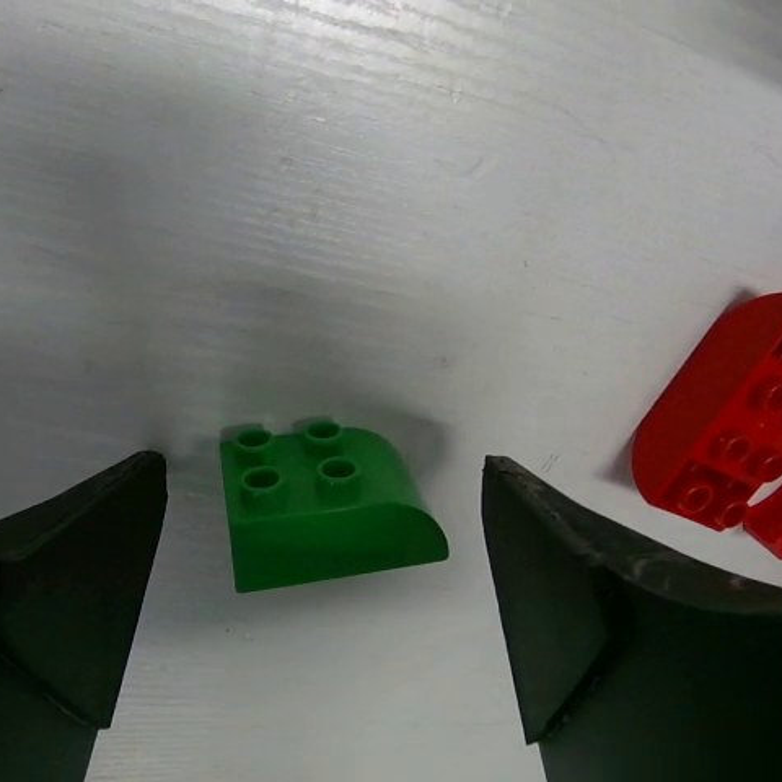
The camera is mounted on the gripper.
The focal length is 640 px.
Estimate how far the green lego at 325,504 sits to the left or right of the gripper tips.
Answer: 2 mm to the right
